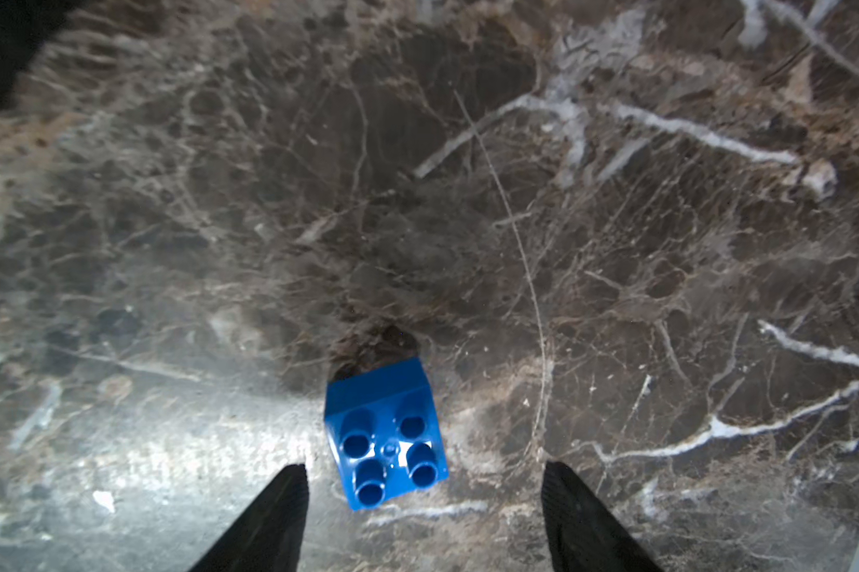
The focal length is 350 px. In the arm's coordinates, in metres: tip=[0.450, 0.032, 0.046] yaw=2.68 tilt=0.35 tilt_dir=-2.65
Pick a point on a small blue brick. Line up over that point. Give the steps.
Small blue brick: pixel (380, 416)
Going straight down, the gripper lands at: (414, 458)
Error right in the picture ≈ -0.010 m
Error up in the picture ≈ 0.013 m
Picture right, in the arm's axes = (cos(yaw), sin(yaw)) = (cos(2.68), sin(2.68)) = (-0.895, 0.445)
Picture up, in the arm's axes = (-sin(yaw), cos(yaw)) = (-0.445, -0.895)
Move = error right × picture right + error up × picture up = -0.010 × (-0.895, 0.445) + 0.013 × (-0.445, -0.895) = (0.003, -0.016) m
Target = tip + move = (0.450, 0.032) + (0.003, -0.016) = (0.453, 0.016) m
Distance to move = √(0.003² + (-0.016)²) = 0.016 m
Already lined up (within 0.02 m)? 0.016 < 0.02, so yes
